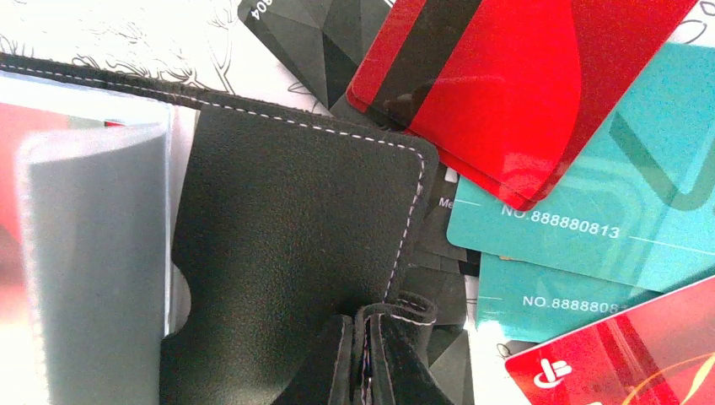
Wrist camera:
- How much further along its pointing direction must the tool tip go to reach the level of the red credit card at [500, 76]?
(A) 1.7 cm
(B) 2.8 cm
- (A) 1.7 cm
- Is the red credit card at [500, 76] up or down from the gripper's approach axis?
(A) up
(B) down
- (A) up
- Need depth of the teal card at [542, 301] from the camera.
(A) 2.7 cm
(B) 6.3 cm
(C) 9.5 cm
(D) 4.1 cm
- (C) 9.5 cm
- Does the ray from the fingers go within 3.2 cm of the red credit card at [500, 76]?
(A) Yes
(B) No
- (B) No
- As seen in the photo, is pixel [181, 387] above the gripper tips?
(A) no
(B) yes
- (A) no
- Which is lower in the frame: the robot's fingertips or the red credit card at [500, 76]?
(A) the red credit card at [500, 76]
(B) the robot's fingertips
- (B) the robot's fingertips
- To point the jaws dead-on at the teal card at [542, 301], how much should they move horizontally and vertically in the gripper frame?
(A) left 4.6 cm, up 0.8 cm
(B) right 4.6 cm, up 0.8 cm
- (B) right 4.6 cm, up 0.8 cm
